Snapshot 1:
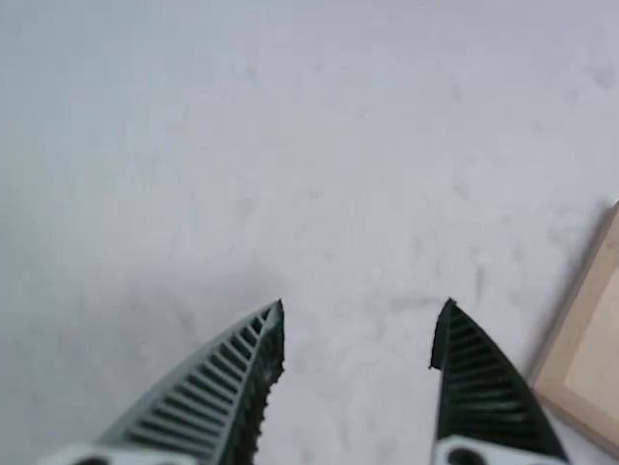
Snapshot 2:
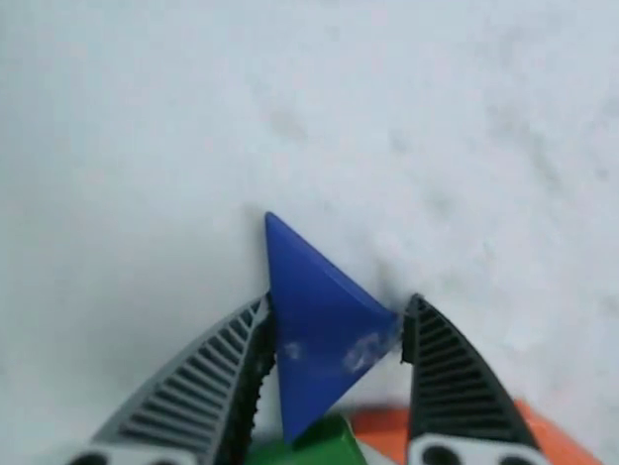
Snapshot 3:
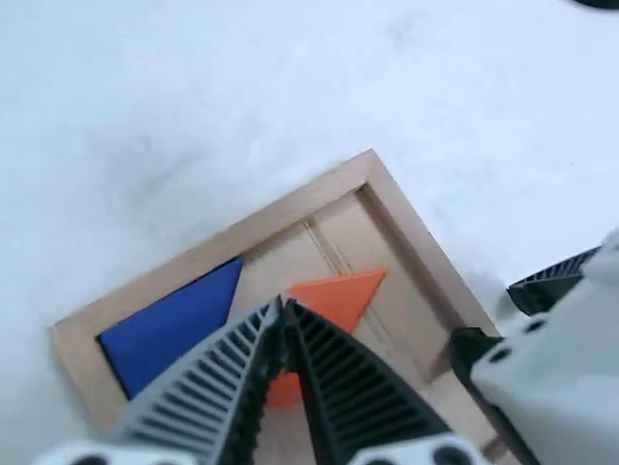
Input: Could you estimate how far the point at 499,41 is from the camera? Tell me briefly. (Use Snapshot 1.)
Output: The depth of the point at 499,41 is 26.1 cm.
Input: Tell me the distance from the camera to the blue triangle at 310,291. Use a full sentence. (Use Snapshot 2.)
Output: The estimated depth of the blue triangle at 310,291 from the camera is 11.4 cm.
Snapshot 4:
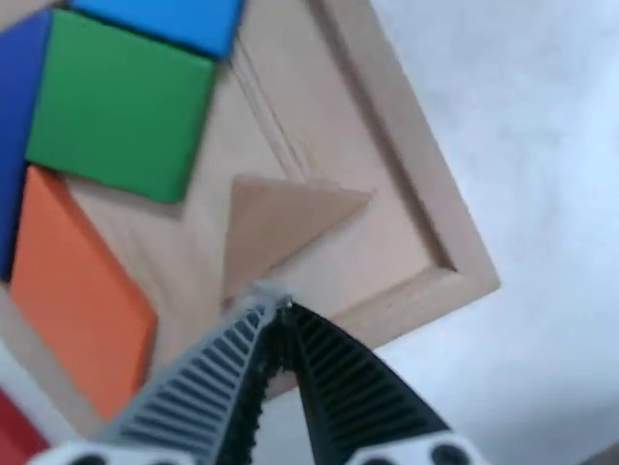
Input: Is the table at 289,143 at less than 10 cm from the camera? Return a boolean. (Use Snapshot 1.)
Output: False
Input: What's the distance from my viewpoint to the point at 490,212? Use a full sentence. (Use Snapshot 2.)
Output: The point at 490,212 appears at a camera distance of 11.3 cm.
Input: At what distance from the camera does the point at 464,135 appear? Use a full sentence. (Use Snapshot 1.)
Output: The camera is separated from the point at 464,135 by 23.0 cm.
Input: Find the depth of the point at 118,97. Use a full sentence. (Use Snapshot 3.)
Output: The range from the camera to the point at 118,97 is 16.6 cm.
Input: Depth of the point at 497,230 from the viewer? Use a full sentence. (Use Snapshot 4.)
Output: Seen from the camera, the point at 497,230 lies at a depth of 12.8 cm.
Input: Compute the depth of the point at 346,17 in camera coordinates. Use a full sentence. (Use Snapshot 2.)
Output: The z-distance from the camera to the point at 346,17 is 10.1 cm.
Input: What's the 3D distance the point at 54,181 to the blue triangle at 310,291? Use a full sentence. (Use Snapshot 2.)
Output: A string stretched from the point at 54,181 to the blue triangle at 310,291 would measure 7.2 cm.
